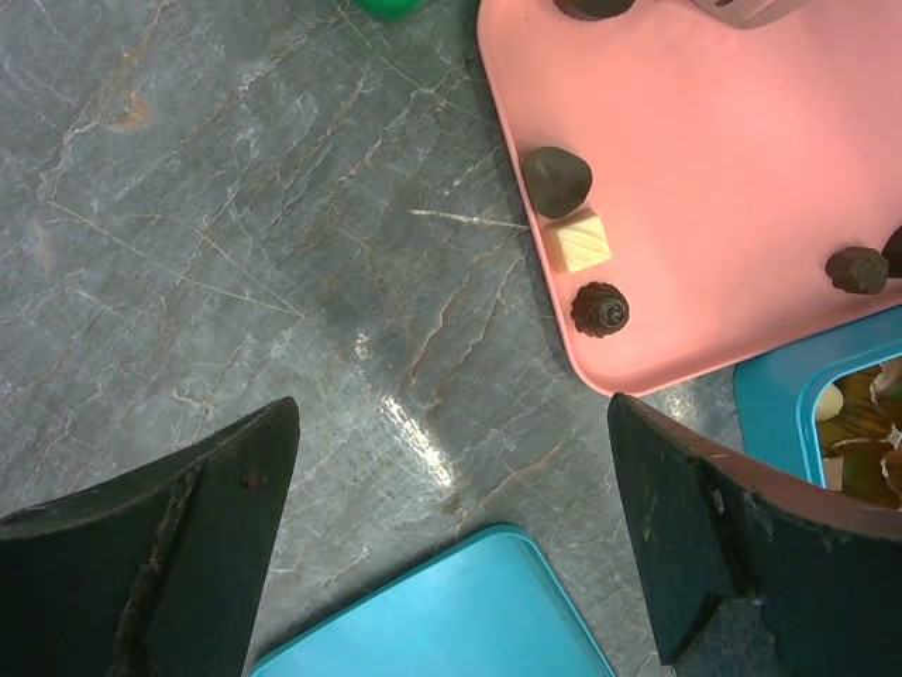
Moving the dark swirl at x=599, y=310 the greatest distance sideways to touch a side border, which border, right or left, would it touch?
A) left B) right
A
If this photo were rotated a quarter turn anticlockwise, which part would the dark swirl end up in, bottom or top?
A) bottom B) top
B
